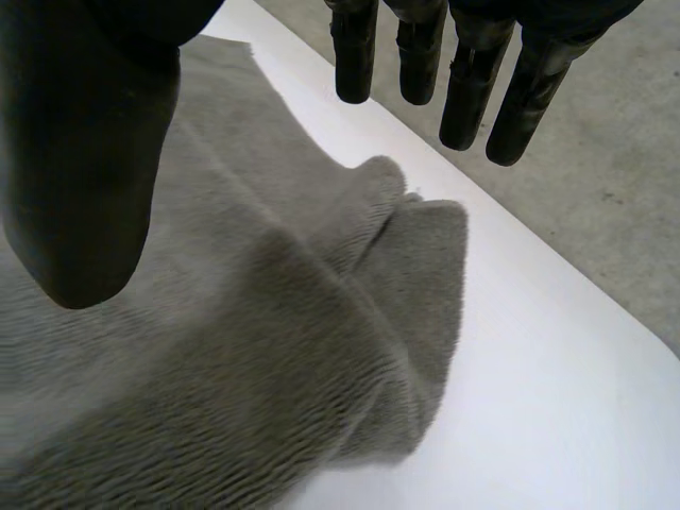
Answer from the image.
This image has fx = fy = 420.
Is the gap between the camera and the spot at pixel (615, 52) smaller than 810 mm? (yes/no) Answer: yes
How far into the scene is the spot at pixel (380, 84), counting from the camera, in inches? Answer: approximately 28.0 in
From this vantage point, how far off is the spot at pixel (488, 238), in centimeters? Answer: approximately 54.1 cm
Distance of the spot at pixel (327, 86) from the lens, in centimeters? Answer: approximately 65.5 cm
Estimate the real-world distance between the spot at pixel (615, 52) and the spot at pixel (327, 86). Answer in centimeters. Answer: approximately 39.4 cm
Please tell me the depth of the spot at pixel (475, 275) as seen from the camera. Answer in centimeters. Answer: approximately 43.2 cm
